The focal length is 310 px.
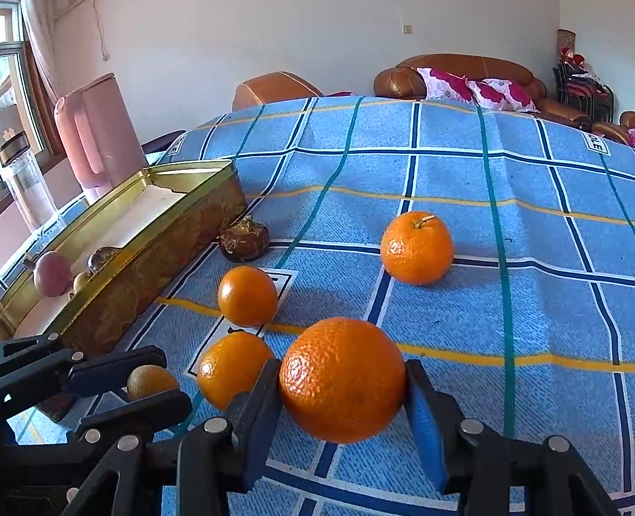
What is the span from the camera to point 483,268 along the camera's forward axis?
182mm

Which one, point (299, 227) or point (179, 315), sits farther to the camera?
point (299, 227)

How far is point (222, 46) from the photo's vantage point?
188.6 centimetres

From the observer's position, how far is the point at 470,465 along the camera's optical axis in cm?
5.6

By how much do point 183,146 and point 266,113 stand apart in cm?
15.3

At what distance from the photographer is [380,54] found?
2.228 metres

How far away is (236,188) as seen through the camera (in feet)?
0.943

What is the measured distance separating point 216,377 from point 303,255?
0.122 metres

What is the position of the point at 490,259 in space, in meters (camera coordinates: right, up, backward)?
(0.119, 0.001, -0.186)

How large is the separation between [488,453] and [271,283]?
139 millimetres

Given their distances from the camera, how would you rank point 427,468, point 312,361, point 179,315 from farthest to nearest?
point 179,315 → point 312,361 → point 427,468

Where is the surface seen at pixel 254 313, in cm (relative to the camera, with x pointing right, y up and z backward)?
(-3.5, -3.0, -16.5)

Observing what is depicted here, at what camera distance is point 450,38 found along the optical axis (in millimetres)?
2199

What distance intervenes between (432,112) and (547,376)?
1.000ft

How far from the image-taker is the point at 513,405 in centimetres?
10.8

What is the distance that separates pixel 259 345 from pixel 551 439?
0.122 meters

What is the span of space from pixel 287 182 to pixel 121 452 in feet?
0.982

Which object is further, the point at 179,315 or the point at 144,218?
the point at 144,218

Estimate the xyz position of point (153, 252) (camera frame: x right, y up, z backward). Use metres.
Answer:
(-0.128, 0.007, -0.215)

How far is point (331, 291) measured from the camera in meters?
0.192

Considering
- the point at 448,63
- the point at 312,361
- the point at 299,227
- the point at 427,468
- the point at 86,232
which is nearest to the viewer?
the point at 427,468

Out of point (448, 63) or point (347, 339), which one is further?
point (448, 63)

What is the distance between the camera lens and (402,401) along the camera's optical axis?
9.6cm
